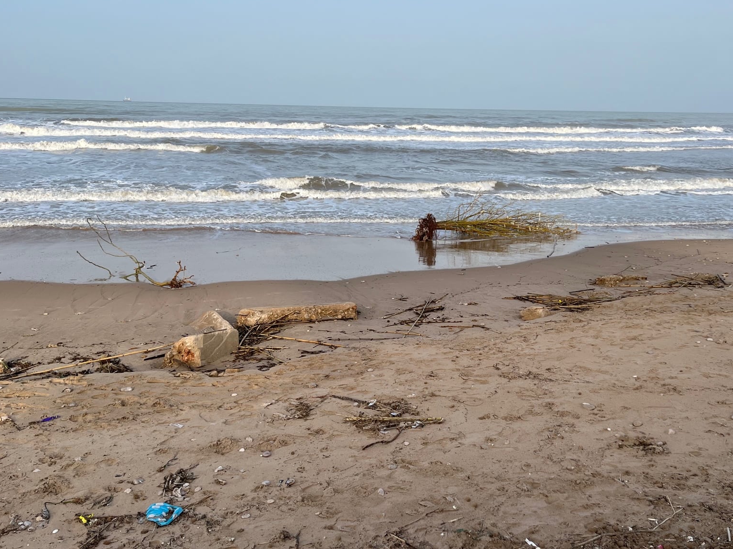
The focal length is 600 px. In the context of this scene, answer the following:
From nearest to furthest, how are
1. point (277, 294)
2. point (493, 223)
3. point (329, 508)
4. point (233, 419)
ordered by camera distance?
point (329, 508) → point (233, 419) → point (277, 294) → point (493, 223)

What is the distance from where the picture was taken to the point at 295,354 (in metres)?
4.88

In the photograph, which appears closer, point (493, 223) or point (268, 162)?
point (493, 223)

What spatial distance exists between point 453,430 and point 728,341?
2.75 m

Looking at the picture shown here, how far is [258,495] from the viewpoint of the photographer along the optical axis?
9.55 feet

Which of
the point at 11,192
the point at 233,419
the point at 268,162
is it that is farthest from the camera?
the point at 268,162

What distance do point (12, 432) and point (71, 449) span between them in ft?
1.51

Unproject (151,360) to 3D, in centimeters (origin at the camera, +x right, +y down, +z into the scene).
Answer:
(-170, 68, 481)

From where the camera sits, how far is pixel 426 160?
19640 millimetres

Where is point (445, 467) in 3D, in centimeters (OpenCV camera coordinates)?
(41, 101, 310)

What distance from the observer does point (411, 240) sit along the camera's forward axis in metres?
9.41

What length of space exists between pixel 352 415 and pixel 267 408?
1.84 ft

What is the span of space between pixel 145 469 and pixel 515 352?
2818 millimetres

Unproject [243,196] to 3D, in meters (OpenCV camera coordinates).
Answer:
(-2.62, -1.66, 13.00)

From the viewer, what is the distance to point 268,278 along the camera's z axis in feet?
23.4

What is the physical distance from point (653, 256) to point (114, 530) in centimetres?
775

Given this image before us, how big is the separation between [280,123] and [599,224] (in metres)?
24.3

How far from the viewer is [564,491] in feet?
9.41

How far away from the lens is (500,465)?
10.2ft

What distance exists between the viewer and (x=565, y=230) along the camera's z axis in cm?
997

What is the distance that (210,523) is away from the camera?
107 inches

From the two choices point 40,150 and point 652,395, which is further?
point 40,150

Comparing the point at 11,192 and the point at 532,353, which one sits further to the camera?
the point at 11,192
